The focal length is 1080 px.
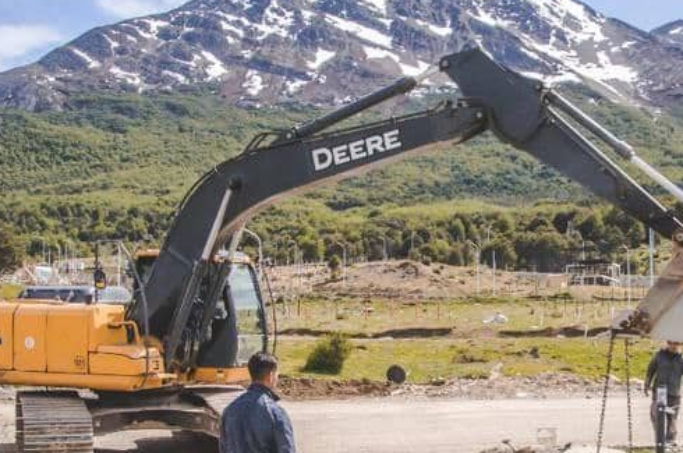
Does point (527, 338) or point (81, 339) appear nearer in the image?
point (81, 339)

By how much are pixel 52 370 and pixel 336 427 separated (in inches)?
264

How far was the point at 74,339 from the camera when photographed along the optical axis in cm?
1595

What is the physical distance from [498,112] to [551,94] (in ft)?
2.50

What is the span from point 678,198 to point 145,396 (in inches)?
336

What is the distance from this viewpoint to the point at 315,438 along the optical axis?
1960 cm

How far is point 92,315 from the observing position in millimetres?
15898

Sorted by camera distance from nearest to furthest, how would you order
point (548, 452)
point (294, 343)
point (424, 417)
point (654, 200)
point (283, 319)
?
1. point (654, 200)
2. point (548, 452)
3. point (424, 417)
4. point (294, 343)
5. point (283, 319)

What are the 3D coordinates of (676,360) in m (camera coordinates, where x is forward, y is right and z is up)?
(13.64, 4.36, -1.74)

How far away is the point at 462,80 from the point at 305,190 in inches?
108

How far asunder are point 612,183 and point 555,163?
732 mm

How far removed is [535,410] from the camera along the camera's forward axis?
23.1 meters

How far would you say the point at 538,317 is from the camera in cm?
7234

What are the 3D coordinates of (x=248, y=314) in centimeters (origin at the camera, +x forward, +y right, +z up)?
(1719, -143, -138)

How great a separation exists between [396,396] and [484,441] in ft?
27.3

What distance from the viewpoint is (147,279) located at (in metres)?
16.3

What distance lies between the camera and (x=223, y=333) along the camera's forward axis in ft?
55.4

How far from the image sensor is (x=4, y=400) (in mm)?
26192

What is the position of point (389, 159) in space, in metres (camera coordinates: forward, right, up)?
(14.27, 0.64, 0.88)

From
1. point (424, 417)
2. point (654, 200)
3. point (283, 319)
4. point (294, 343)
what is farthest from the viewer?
point (283, 319)

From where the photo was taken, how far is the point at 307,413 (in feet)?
77.1
